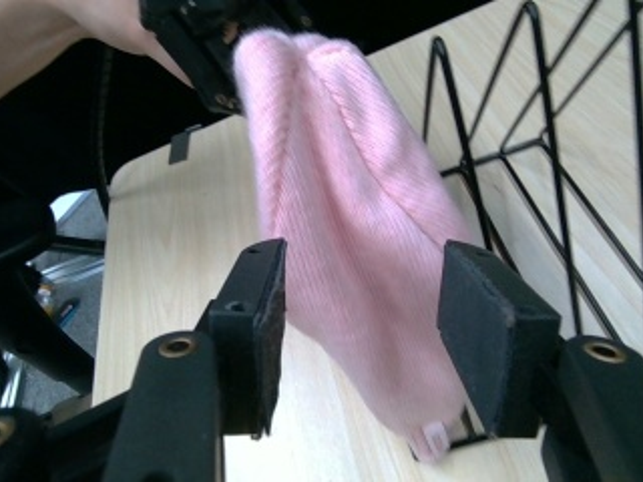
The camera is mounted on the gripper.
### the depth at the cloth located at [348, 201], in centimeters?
around 14.0 centimeters

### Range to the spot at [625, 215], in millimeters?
around 283 millimeters

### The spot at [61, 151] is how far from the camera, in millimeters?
around 1180 millimeters

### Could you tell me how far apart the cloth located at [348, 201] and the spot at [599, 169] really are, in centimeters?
around 25.3 centimeters

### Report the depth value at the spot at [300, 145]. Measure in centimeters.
around 13.3 centimeters

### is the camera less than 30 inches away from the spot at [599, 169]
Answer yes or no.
yes

